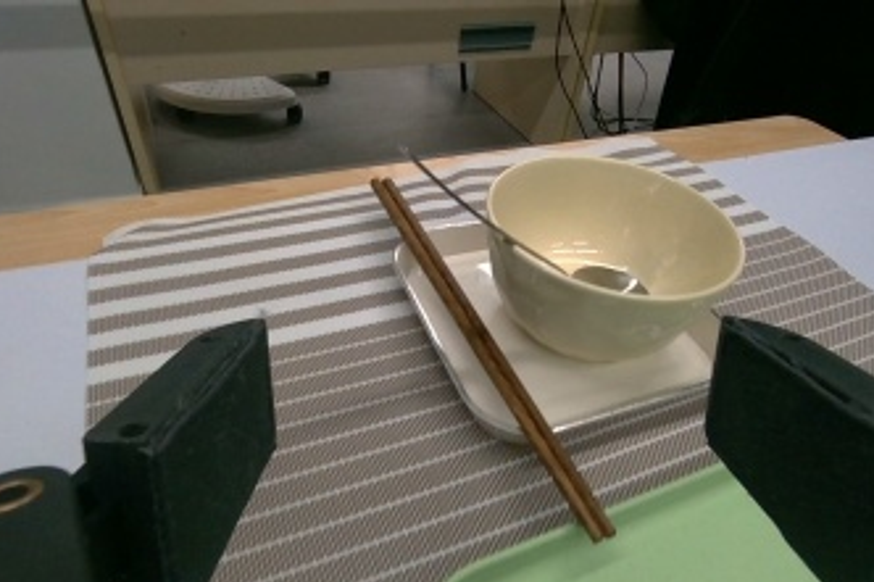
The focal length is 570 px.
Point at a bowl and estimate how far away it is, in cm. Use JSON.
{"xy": [596, 211], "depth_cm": 31.4}
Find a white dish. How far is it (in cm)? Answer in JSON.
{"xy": [585, 391], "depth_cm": 27.2}
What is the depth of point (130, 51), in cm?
113.8
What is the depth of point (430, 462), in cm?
23.8
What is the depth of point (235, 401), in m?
0.08
